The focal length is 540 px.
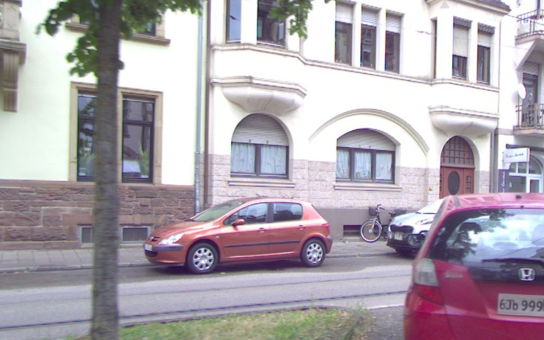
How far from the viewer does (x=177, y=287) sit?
8.44 m

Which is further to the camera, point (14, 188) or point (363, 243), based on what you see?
point (363, 243)

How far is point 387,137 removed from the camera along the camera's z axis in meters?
18.5

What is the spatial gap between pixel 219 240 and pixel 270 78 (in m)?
5.95

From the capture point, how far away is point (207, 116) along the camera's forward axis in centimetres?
1545

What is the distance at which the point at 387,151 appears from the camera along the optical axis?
18.7 meters

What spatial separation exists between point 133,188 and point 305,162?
5336 millimetres

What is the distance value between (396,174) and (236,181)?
600 centimetres

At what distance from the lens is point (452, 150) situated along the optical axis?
64.0 feet

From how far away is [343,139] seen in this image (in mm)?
17791

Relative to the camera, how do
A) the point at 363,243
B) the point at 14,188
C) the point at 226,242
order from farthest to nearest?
the point at 363,243
the point at 14,188
the point at 226,242

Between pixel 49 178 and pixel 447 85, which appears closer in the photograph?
pixel 49 178

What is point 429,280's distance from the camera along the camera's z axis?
3.60 m

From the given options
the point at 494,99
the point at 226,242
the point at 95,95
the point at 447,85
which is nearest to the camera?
the point at 95,95

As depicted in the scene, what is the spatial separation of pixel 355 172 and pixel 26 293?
468 inches

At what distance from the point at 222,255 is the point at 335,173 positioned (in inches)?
292

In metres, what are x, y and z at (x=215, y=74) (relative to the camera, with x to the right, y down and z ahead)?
(-1.54, -2.53, 15.26)

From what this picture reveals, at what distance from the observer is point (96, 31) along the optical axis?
3.69 meters

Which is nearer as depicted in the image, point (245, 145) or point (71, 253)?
point (71, 253)

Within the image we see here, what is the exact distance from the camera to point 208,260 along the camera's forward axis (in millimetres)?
10991

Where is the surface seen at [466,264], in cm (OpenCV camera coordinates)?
(132, 61, 351)

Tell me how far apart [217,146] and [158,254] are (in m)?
5.32

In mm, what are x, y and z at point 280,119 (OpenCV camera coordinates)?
(276, -1460, 16279)
